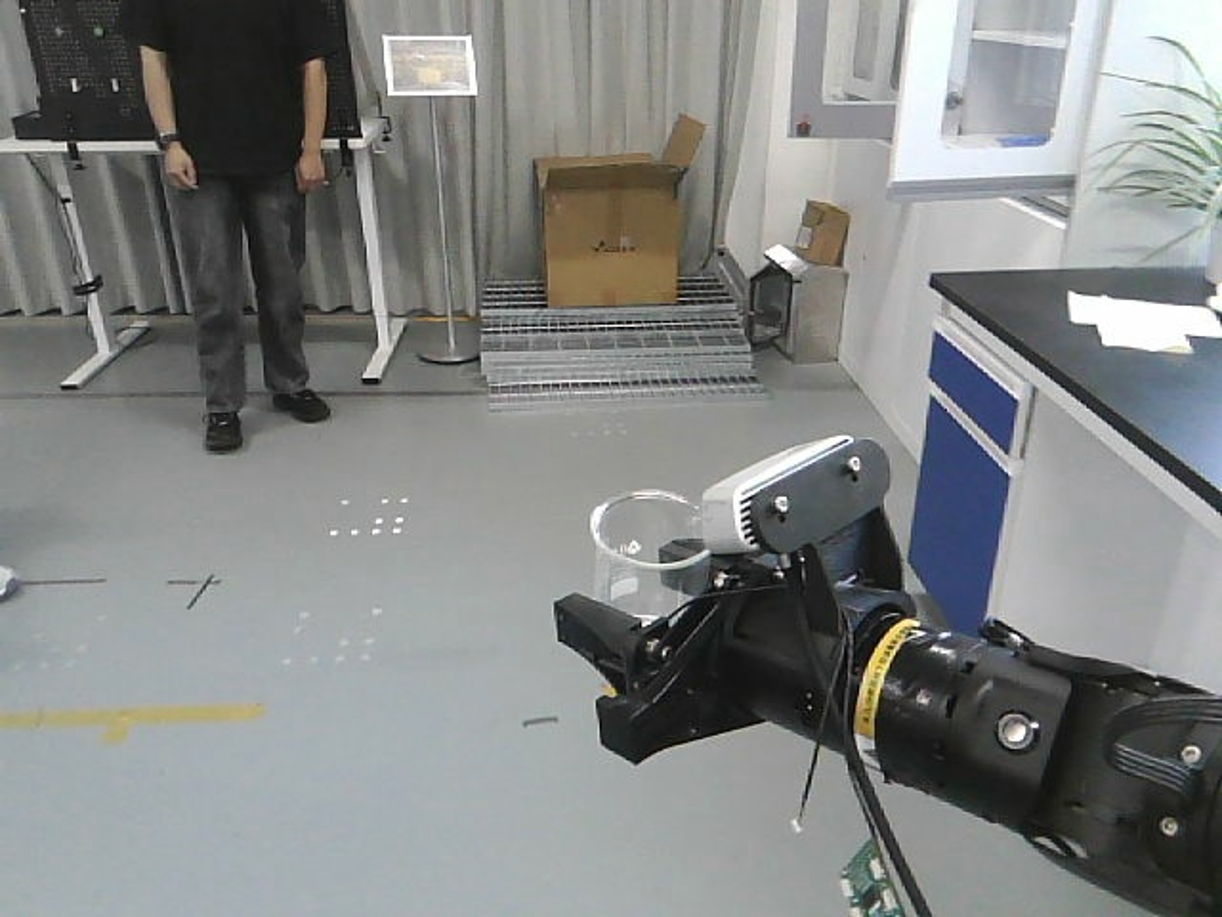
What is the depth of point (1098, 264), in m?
1.983
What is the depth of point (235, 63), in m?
2.655
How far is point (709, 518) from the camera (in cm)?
32.9
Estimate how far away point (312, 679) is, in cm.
195.8
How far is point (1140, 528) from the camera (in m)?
1.761
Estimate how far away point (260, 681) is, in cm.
196.3
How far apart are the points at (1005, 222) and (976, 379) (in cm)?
63.8
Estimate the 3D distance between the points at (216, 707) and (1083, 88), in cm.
213.3
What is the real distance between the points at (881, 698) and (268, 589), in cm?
215.5
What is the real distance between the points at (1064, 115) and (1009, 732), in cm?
193.1
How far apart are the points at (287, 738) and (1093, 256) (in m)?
1.915
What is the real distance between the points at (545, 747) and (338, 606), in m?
0.684
